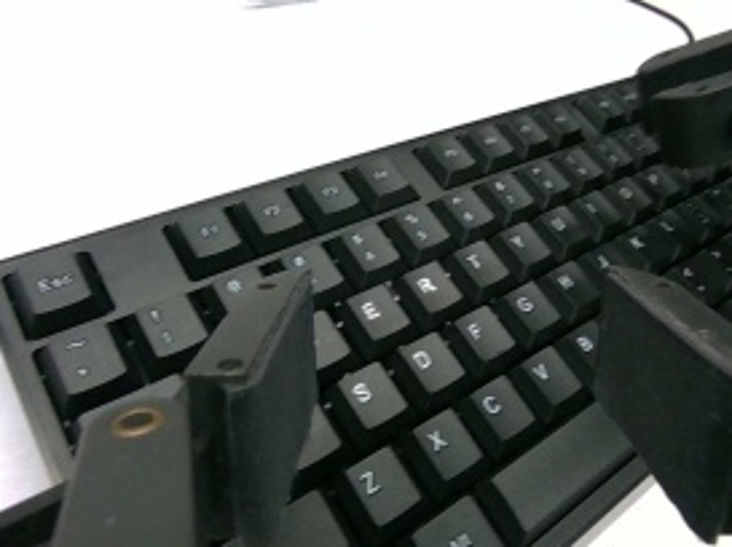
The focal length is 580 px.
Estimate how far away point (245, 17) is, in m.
0.25
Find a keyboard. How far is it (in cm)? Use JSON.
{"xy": [457, 231], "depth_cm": 18.2}
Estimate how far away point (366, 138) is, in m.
0.23
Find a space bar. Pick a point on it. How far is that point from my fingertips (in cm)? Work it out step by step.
Where the fingertips would meet: pixel (462, 309), depth ≈ 11.4 cm
Space bar: pixel (529, 494), depth ≈ 13.9 cm
Ahead = object depth - fingertip depth = 13.9 - 11.4 = 2.5 cm
Right of the fingertips ≈ 1.8 cm
Down from the fingertips ≈ 4.6 cm
Distance = sqrt(ahead^2 + right^2 + down^2) = sqrt(2.5^2 + 1.8^2 + 4.6^2) = 5.5 cm
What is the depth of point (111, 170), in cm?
18.6
